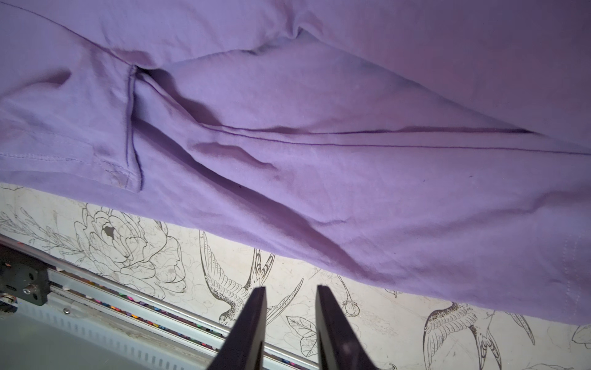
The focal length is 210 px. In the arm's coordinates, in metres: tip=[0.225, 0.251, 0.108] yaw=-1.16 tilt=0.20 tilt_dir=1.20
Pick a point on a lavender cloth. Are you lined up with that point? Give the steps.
Lavender cloth: at (372, 140)
Where the gripper would land: (307, 205)
Offset right in the image ≈ 0.050 m
Offset up in the image ≈ 0.055 m
Image right, in the arm's axes = (cos(yaw), sin(yaw)) = (cos(-1.16), sin(-1.16)) = (0.399, -0.917)
Image up, in the arm's axes = (-sin(yaw), cos(yaw)) = (0.917, 0.399)
Move = offset right · image right + offset up · image up = 0.050 · (0.399, -0.917) + 0.055 · (0.917, 0.399) = (0.070, -0.024) m
Target = tip + move = (0.225, 0.251) + (0.070, -0.024) = (0.295, 0.227) m
Distance to move = √(0.070² + (-0.024)²) = 0.074 m
Lined up (within 0.02 m)? 0.074 ≥ 0.02, so no
